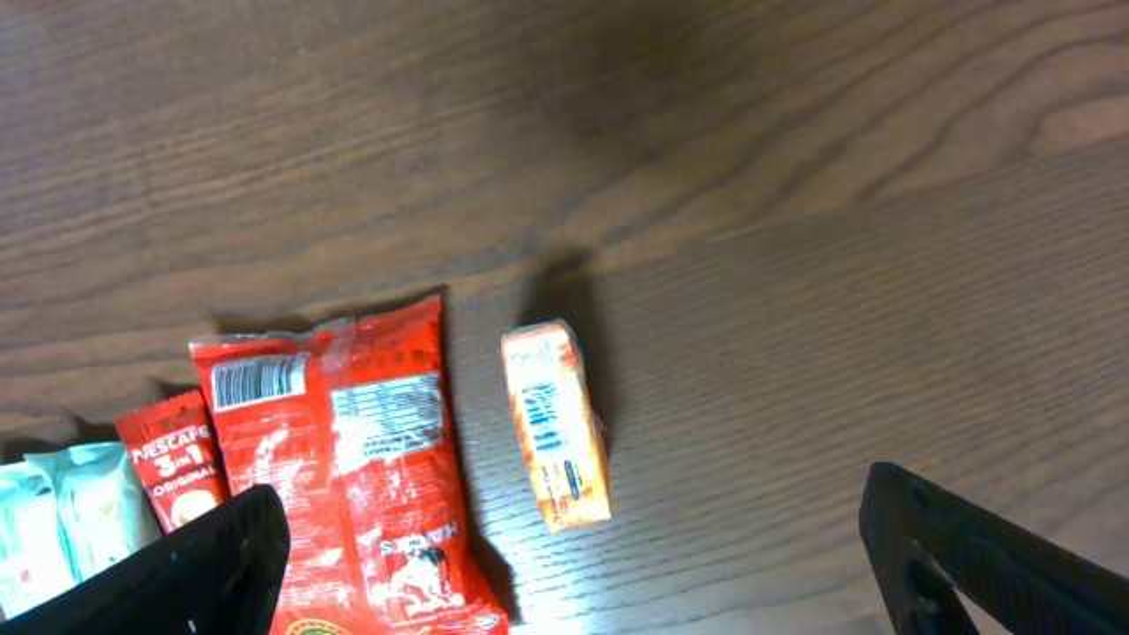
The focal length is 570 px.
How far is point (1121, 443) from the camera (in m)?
0.25
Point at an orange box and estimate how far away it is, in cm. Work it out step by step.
Location: (558, 429)
Edge pixels: (532, 327), (582, 525)
Apparent size = sqrt((582 - 532)^2 + (525 - 327)^2) = 204 px
Physical size ≈ 7.6 cm
Distance = focal length * physical size / apparent size = 570 * 7.6 / 204 = 21.2 cm
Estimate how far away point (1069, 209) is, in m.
0.25
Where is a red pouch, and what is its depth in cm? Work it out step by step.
Location: (166, 433)
Edge pixels: (140, 477), (214, 443)
Apparent size = sqrt((214 - 140)^2 + (477 - 443)^2) = 81 px
Physical size ≈ 3.4 cm
Distance = focal length * physical size / apparent size = 570 * 3.4 / 81 = 23.9 cm
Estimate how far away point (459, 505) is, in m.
0.25
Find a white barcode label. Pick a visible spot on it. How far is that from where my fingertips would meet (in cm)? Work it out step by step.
Where the fingertips would meet: pixel (558, 525), depth ≈ 9.5 cm
White barcode label: pixel (256, 380), depth ≈ 23.5 cm
Ahead = object depth - fingertip depth = 23.5 - 9.5 = 14.0 cm
Right of the fingertips ≈ -12.5 cm
Down from the fingertips ≈ -0.8 cm
Straight-line distance = sqrt(ahead^2 + right^2 + down^2) = sqrt(14.0^2 + (-12.5)^2 + (-0.8)^2) = 18.8 cm
